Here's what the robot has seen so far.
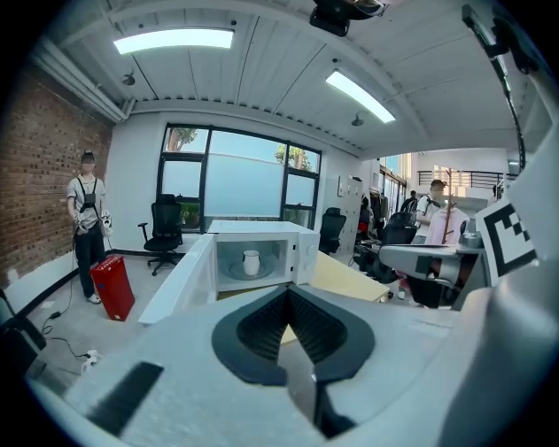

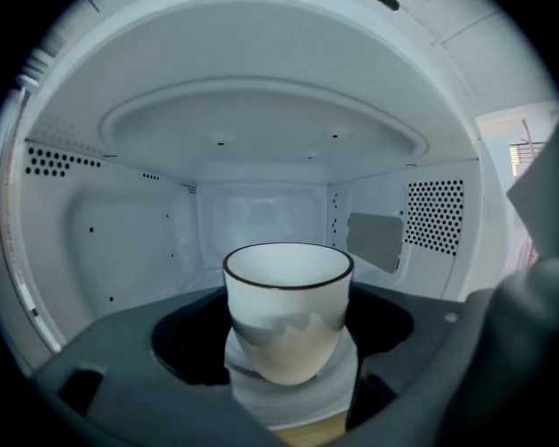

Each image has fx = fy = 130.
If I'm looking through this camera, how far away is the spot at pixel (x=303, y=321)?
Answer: The depth is 0.05 m.
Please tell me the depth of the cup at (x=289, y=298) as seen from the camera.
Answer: It's 0.05 m away.
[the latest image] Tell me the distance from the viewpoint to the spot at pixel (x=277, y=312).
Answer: That's 0.05 m.
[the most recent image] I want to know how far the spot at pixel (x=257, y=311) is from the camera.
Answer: It's about 0.06 m away.
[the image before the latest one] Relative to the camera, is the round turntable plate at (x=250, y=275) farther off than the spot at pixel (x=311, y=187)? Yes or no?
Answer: no
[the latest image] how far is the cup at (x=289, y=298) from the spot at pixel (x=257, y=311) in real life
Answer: Roughly 0.02 m.
